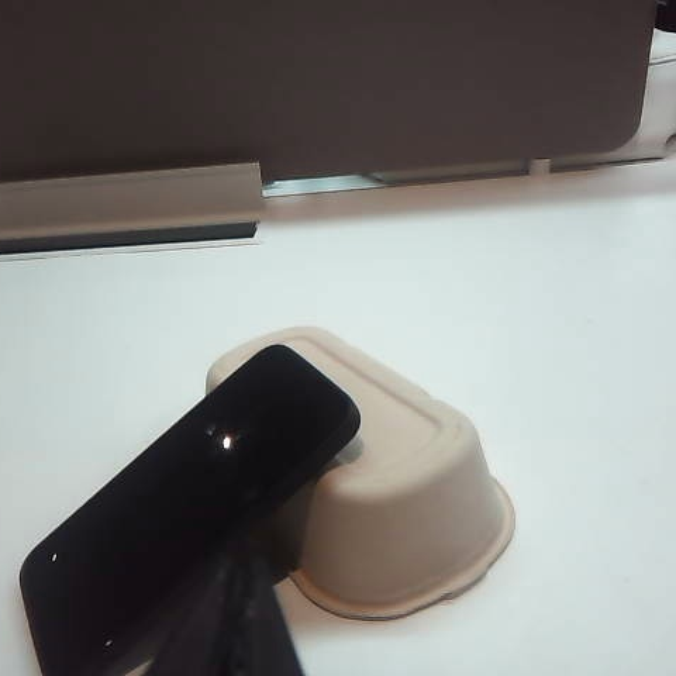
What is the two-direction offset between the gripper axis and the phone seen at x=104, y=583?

left: 7.5 centimeters, down: 14.5 centimeters

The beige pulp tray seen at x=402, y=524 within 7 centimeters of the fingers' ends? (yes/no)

no

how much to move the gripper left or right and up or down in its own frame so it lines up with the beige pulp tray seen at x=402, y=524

right: 4.7 centimeters, down: 12.1 centimeters

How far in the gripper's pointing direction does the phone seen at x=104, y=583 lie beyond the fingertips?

roughly 11.0 centimeters

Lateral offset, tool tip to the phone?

left: 7.5 centimeters

